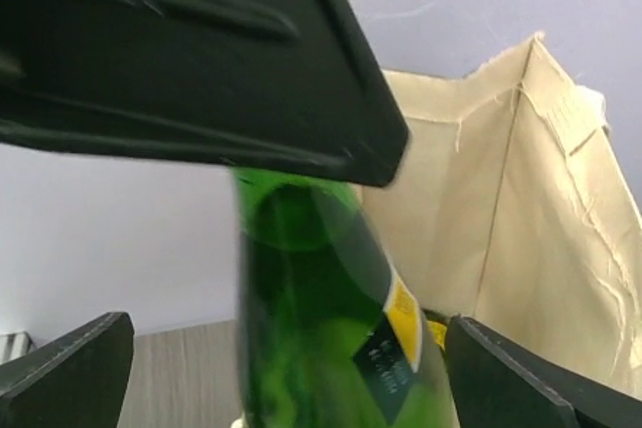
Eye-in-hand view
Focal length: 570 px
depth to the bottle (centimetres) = 14.5
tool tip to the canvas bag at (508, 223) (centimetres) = 34.7
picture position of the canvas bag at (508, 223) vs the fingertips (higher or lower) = higher
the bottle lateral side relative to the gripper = right
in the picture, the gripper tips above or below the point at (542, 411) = above
